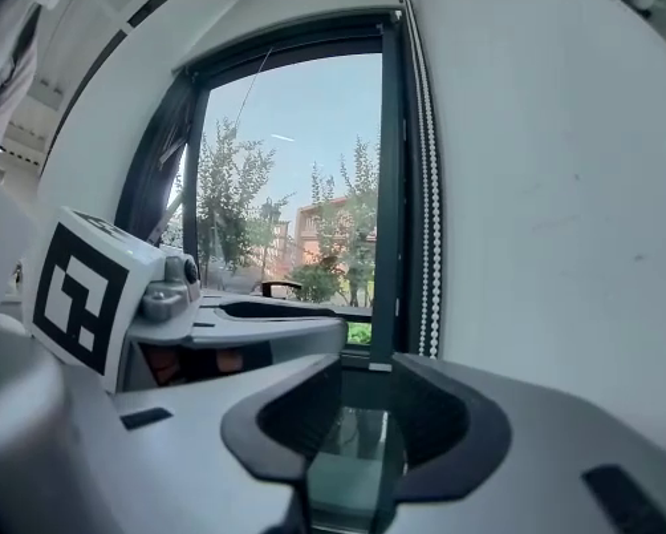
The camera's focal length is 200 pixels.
Work out how far the spot at pixel (419, 109) is from the camera's viewpoint.
A. 7.6 cm B. 15.7 cm C. 22.5 cm D. 10.9 cm
C.
How far would I have to move to get from the spot at pixel (419, 109) to the spot at pixel (423, 369) in a straight line?
A. 32.4 cm B. 18.4 cm
A.
Depth estimate for the spot at pixel (288, 320), please.
A. 3.2 cm B. 8.1 cm C. 13.0 cm D. 5.1 cm
C.
Tell me if the spot at pixel (372, 169) is nearer to the camera than 30 cm.
A. No B. Yes
A.
What's the camera's distance to the spot at pixel (402, 226)?
A. 41.6 cm B. 66.4 cm C. 26.0 cm
C.
